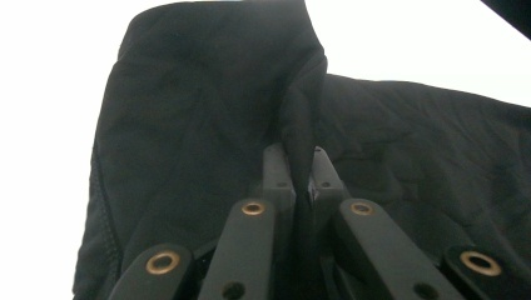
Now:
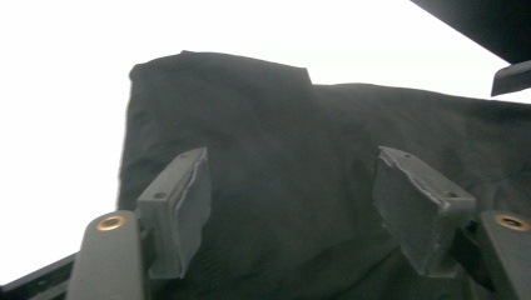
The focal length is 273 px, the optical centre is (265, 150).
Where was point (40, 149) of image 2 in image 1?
[60, 134]
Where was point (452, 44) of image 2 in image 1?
[507, 42]
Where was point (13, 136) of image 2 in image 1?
[31, 117]
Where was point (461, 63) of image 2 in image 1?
[516, 65]
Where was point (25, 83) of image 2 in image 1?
[45, 55]
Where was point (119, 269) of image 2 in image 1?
on the gripper
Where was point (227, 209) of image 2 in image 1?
hidden
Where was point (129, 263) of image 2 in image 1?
on the gripper
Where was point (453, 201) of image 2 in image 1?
on the gripper
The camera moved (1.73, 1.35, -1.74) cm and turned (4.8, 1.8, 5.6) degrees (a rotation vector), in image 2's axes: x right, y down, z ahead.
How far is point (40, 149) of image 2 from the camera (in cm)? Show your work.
In image 1: (60, 134)
Lens distortion: small
Corrected for the turn = (60, 134) rotated by (-4.8, -1.8, -5.6) degrees = (46, 178)
Shift in y = 178 − 149 = 29 px
Pixels from centre = 178 − 150 = 28 px
Depth = (focal length × move down − pixels from centre × move ahead) / shift = (273 × 1.35 − 28 × (-1.74)) / 29 = (368.55 − (-48.72)) / 29 = 417.27 / 29 = 14.4 cm
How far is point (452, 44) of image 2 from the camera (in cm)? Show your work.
In image 1: (507, 42)
Lens distortion: small
Corrected for the turn = (507, 42) rotated by (-4.8, -1.8, -5.6) degrees = (475, 49)
Shift in x = 475 − 452 = 23 px
Pixels from centre = 475 − 265 = 210 px
Depth = (focal length × move right − pixels from centre × move ahead) / shift = (273 × 1.73 − 210 × (-1.74)) / 23 = (472.29 − (-365.4)) / 23 = 837.69 / 23 = 36.4 cm
